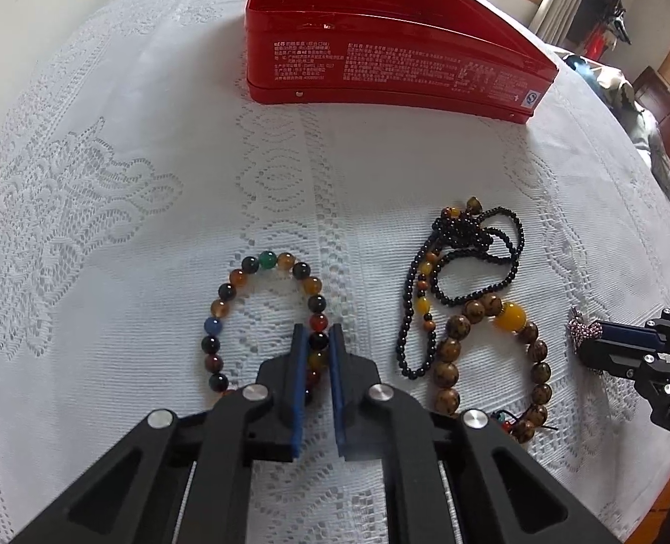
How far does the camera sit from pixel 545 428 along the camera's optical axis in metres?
0.12

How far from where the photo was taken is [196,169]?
5.92 inches

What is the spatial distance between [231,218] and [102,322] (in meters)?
0.08

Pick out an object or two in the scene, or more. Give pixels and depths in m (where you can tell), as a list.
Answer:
- open red tin box (390,53): 0.153 m
- multicoloured bead bracelet (235,283)
- white lace tablecloth (115,183)
- yellow bead (511,317): 0.130 m
- black bead necklace (469,253)

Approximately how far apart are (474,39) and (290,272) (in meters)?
0.19

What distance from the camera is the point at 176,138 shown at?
0.16 meters

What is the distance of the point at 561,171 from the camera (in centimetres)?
19.8

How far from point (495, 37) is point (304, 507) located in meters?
0.41

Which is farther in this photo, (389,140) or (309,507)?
(389,140)

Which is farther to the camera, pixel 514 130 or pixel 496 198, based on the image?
pixel 514 130

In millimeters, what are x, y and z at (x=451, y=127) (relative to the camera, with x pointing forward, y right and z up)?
(193, 86, 104)

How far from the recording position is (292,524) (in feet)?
0.30

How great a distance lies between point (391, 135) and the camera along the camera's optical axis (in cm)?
17.9

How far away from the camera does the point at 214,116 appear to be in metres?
0.17

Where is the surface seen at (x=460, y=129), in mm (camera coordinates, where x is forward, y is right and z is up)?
(194, 93, 103)

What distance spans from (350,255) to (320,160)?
0.06 m

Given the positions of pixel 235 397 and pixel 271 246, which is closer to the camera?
pixel 235 397

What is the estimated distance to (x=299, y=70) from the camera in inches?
6.21
